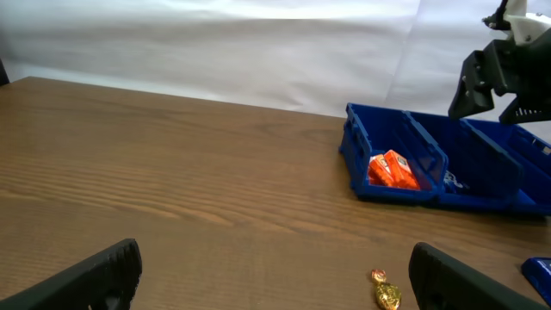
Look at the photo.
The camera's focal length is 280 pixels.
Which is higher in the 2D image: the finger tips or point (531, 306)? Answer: the finger tips
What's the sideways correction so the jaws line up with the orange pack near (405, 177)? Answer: right 6.5 inches
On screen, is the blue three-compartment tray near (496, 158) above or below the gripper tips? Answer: above
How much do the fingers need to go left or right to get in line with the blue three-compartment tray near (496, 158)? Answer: right 11.6 inches
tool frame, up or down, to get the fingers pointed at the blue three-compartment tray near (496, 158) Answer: down
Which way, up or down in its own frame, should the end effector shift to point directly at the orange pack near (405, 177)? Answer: down
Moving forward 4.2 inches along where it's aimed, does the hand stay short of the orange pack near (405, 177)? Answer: yes
